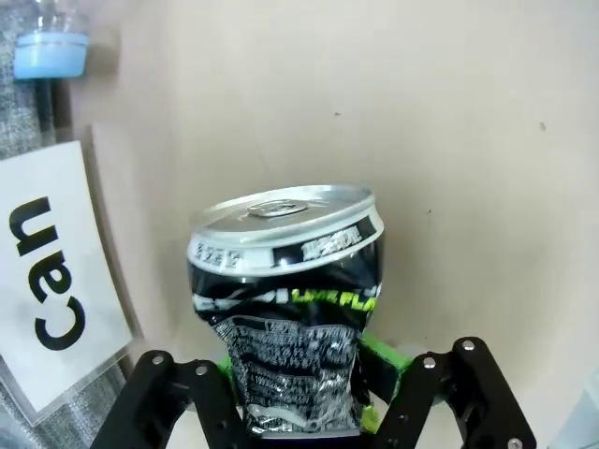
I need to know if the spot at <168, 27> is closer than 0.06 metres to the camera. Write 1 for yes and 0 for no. 0
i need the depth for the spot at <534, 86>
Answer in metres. 0.105
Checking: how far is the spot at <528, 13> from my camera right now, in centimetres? 9.4
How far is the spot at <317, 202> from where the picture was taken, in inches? 3.6
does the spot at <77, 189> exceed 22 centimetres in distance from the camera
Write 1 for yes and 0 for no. 0
